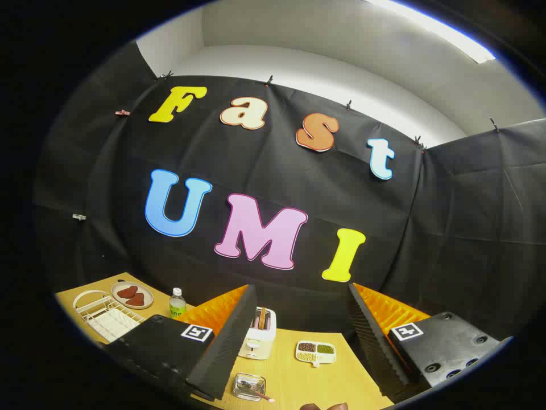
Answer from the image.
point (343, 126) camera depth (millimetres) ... 838
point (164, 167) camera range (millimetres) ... 739
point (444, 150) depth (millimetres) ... 700
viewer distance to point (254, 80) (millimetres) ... 819
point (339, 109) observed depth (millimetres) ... 852
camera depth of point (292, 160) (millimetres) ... 794
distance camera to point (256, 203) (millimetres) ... 763
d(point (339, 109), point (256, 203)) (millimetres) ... 733
